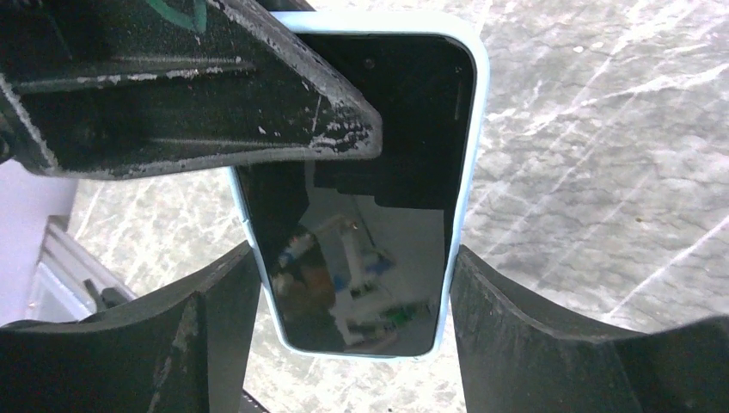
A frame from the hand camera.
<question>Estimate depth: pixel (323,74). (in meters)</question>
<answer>0.087 meters</answer>
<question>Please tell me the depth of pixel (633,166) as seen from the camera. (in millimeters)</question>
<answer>220 millimeters</answer>
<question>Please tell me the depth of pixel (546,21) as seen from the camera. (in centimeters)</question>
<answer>24.8 centimeters</answer>
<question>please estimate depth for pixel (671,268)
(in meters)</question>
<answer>0.209 meters</answer>
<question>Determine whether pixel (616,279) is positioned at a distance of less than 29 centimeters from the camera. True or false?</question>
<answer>true</answer>
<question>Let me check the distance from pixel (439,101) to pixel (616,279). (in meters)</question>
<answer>0.193 meters</answer>
